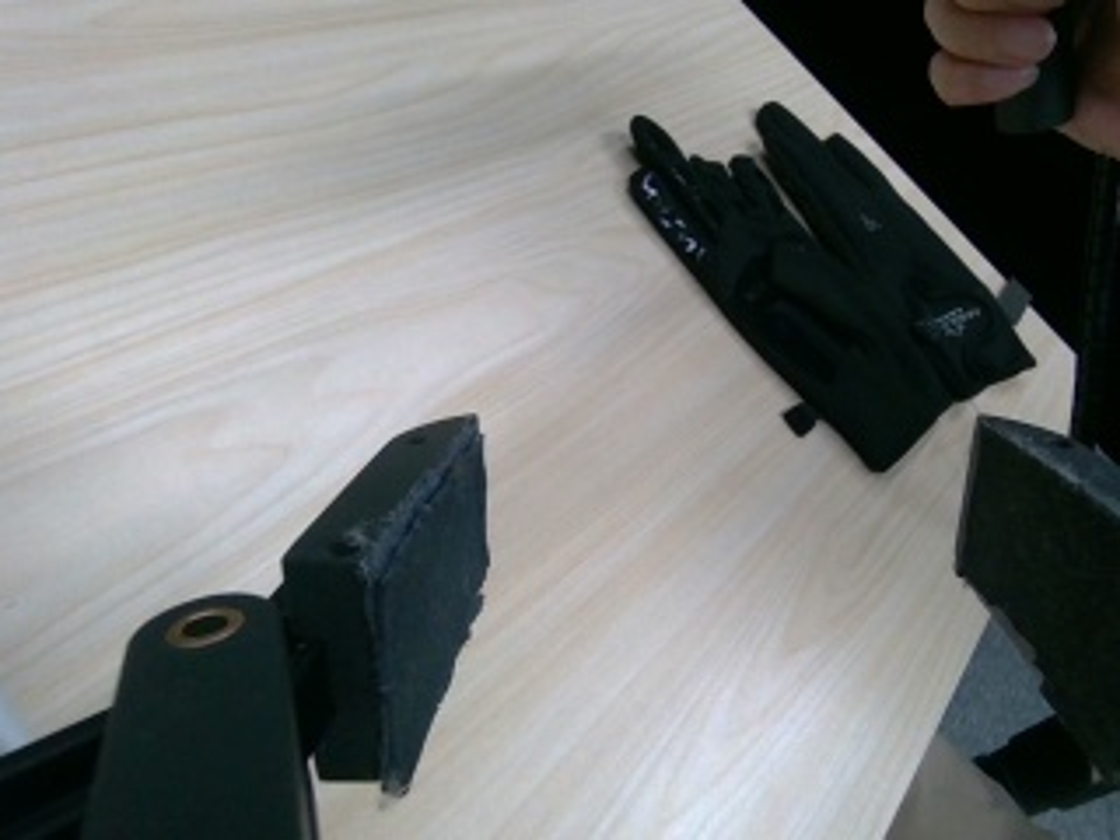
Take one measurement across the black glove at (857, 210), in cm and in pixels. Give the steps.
Actual size ≈ 22.0 cm
Edges: (766, 104), (1003, 381)
Size in the image = √((1003 − 766)² + (381 − 104)²) = 365 px
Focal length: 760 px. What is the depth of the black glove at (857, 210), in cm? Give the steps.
Distance = focal length × actual size / size in the image = 760 × 22.0 / 365 = 45.8 cm
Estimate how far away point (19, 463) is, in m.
0.206
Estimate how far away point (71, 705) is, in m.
0.186
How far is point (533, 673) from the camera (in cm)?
24.4
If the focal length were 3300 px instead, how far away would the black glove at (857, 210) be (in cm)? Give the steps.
Distance = focal length × actual size / size in the image = 3300 × 22.0 / 365 = 198.9 cm
